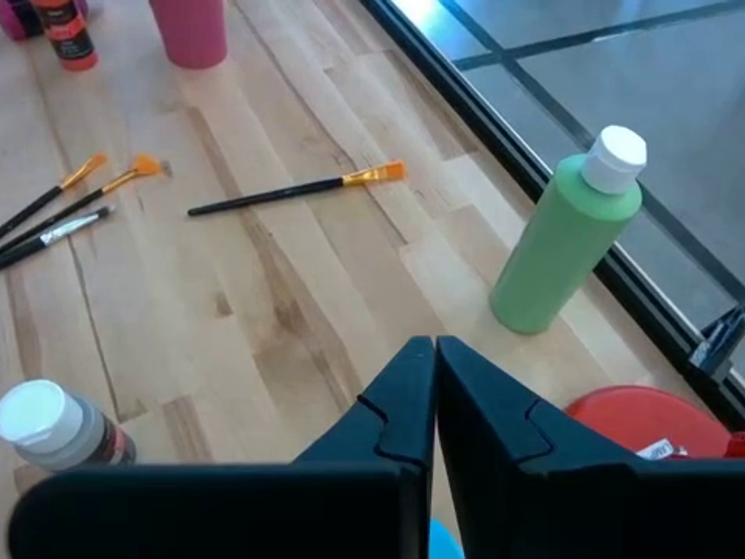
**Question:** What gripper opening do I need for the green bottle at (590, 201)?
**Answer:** 4.6cm

